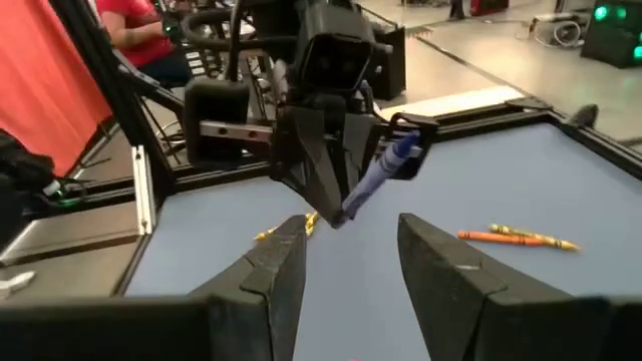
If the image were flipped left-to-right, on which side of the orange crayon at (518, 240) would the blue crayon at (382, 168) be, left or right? right
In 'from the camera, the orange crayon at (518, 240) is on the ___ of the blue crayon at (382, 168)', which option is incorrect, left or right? left
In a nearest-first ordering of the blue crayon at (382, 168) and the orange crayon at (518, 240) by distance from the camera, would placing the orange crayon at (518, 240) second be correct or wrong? correct
